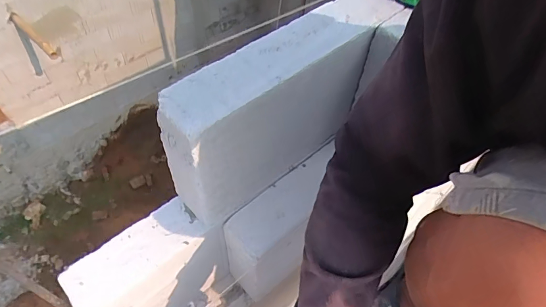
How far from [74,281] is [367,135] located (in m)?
0.398

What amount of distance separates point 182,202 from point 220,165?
13.2cm

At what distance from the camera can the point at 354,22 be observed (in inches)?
19.05

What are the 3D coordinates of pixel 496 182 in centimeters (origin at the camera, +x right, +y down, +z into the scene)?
(11.2, 1.5, 19.1)

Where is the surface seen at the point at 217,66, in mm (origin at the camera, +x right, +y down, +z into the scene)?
(-63, -100, 429)

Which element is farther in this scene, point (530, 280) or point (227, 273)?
point (227, 273)

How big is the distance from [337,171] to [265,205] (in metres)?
0.213

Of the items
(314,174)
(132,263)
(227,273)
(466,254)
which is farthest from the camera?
(227,273)

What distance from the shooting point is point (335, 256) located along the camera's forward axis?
13.84 inches

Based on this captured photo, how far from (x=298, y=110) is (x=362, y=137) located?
0.178 m

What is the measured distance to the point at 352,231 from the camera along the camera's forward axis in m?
0.344

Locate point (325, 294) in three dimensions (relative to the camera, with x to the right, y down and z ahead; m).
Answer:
(0.048, 0.129, 0.341)

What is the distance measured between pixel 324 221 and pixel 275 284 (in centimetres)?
34.7

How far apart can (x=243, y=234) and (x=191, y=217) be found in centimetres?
7.7

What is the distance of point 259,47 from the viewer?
1.464 ft

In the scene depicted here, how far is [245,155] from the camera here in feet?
1.570

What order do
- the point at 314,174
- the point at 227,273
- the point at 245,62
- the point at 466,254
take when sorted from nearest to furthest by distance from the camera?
the point at 466,254 < the point at 245,62 < the point at 314,174 < the point at 227,273

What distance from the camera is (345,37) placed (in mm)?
464

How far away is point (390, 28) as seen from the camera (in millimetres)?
490

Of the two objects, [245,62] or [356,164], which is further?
[245,62]

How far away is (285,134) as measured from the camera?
52.2cm

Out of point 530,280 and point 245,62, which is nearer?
point 530,280

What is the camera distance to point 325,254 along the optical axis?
35.5 cm
